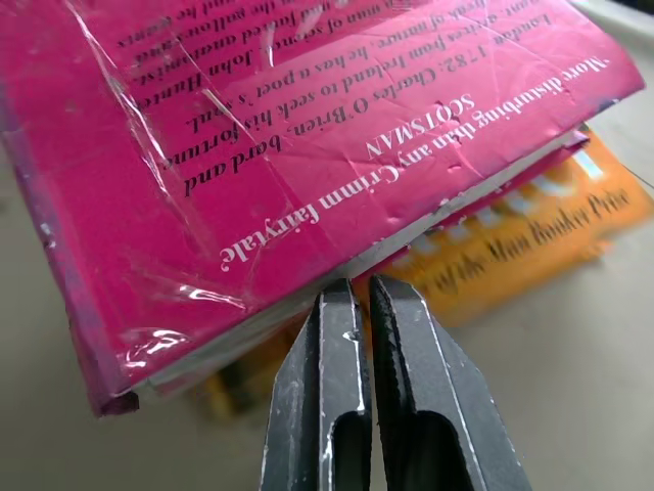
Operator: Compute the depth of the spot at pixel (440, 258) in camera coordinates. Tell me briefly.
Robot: Roughly 13.3 centimetres from the viewpoint.
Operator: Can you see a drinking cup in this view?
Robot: No, there isn't one.
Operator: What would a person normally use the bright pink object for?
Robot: Reading.
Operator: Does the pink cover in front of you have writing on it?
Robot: Yes, it does.
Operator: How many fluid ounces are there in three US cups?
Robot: There are 24 US fluid ounces in three US cups.
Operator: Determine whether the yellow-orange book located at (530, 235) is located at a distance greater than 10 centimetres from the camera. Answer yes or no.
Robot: yes
